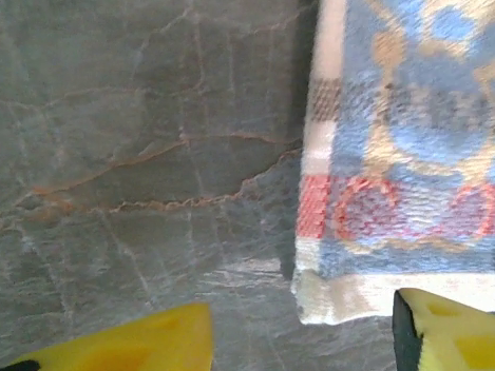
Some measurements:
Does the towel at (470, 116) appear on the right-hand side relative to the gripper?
Yes
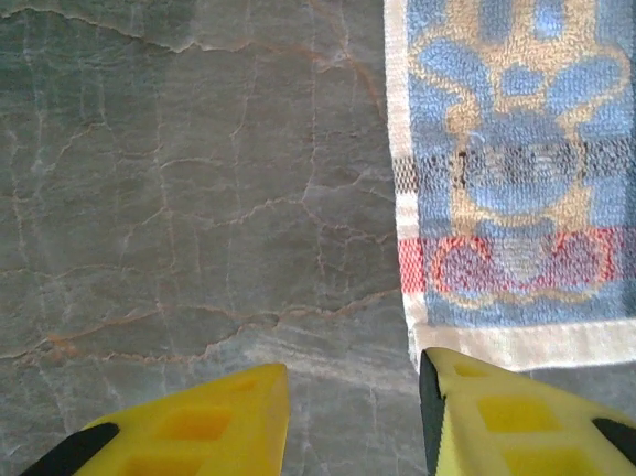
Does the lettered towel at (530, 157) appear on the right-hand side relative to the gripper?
Yes
